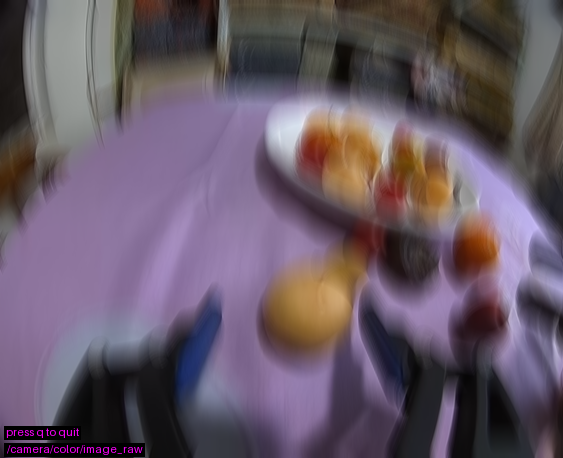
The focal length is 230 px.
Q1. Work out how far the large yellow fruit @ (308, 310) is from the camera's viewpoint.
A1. 3.9 inches

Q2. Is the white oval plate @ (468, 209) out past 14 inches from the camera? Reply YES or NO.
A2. NO

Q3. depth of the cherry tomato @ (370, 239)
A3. 6.0 inches

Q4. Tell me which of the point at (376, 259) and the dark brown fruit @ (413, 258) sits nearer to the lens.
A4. The dark brown fruit @ (413, 258)

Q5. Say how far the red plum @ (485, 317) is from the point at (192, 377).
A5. 6.6 inches

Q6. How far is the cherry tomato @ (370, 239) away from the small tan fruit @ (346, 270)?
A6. 1.4 inches

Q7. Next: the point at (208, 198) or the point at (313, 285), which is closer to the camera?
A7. The point at (313, 285)

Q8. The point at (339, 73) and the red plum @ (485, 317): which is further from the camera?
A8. The point at (339, 73)

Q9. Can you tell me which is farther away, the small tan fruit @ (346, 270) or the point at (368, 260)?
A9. The point at (368, 260)

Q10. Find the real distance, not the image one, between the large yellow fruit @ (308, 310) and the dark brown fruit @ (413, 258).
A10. 3.7 inches

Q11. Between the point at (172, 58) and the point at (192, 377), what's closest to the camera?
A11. The point at (192, 377)

